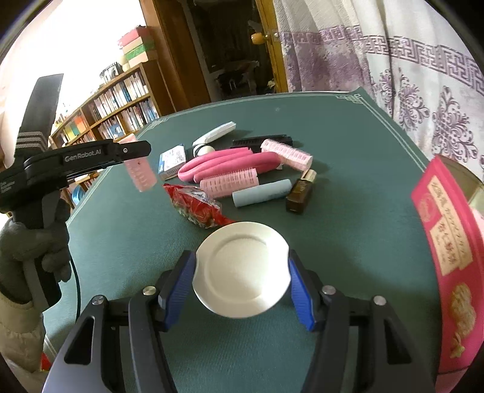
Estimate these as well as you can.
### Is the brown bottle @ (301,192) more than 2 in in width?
Nope

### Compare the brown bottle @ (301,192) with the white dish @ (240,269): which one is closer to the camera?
The white dish

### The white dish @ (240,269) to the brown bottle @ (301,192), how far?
About 4.6 in

